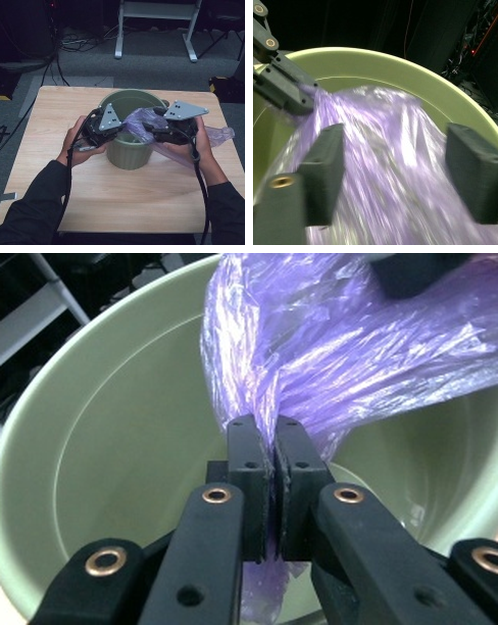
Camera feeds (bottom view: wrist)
Q: Depth-wise, how much farther is the point at column 129, row 309 than the point at column 28, row 415? Measure in centimeters. Return JSON.
A: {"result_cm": 4.3}
Q: Depth-wise, how much farther is the point at column 373, row 346 than the point at column 196, row 520? Measure in centimeters. Return JSON.
A: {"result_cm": 4.9}
Q: Depth-wise, how much farther is the point at column 104, row 484 than the point at column 31, row 472? Measure in centimeters. Return JSON.
A: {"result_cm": 4.4}
Q: farther from camera: the point at column 187, row 366 or the bag seen at column 358, row 362? Return JSON.
A: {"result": "point at column 187, row 366"}
